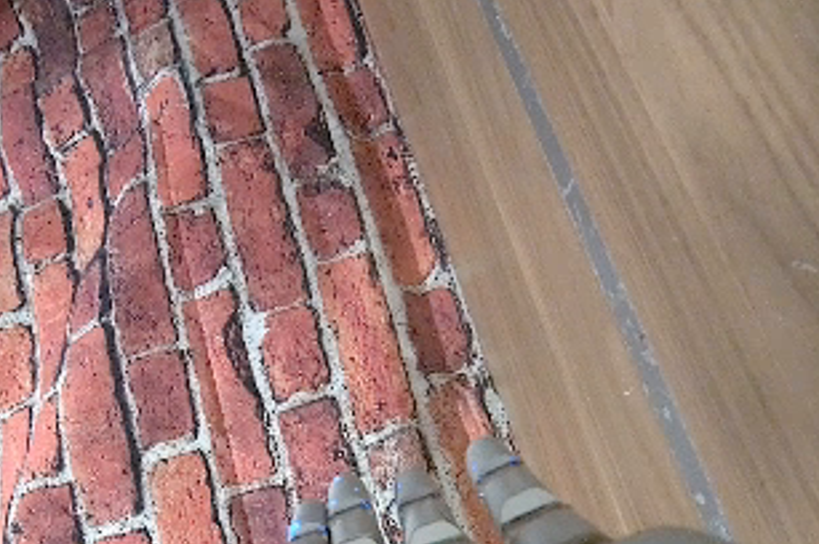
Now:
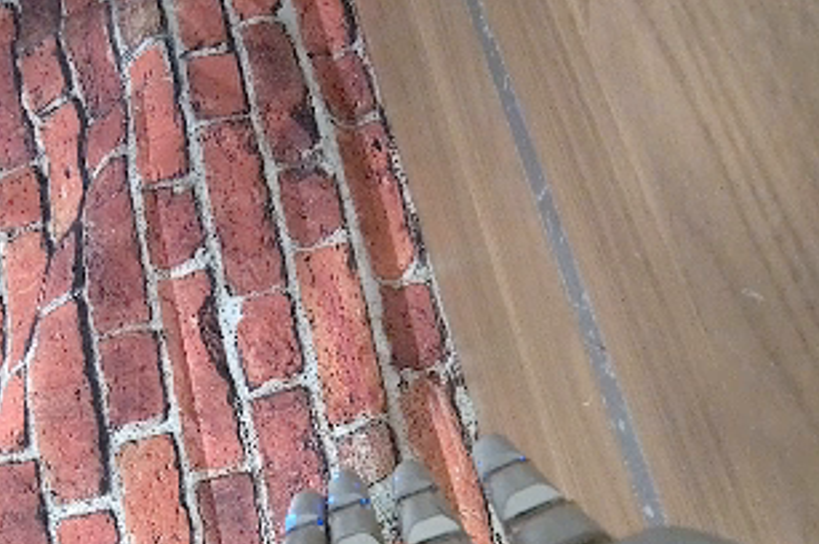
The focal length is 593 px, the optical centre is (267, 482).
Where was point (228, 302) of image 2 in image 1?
[252, 318]
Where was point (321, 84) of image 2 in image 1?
[334, 99]
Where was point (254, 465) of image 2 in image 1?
[286, 478]
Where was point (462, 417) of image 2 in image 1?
[493, 418]
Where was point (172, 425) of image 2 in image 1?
[201, 442]
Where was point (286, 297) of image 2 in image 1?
[310, 309]
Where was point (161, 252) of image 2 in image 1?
[184, 273]
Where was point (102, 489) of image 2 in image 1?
[136, 509]
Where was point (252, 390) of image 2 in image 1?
[279, 404]
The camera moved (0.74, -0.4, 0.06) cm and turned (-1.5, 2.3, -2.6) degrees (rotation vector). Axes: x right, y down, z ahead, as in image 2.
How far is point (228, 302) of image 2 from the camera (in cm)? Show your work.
Same point in image 1: (252, 318)
Lens distortion: small, but non-square pixels can throw off triangulation
Estimated depth ≈ 59.3 cm
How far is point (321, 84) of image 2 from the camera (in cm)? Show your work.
Same point in image 1: (334, 99)
Lens distortion: small, but non-square pixels can throw off triangulation
Estimated depth ≈ 65.9 cm
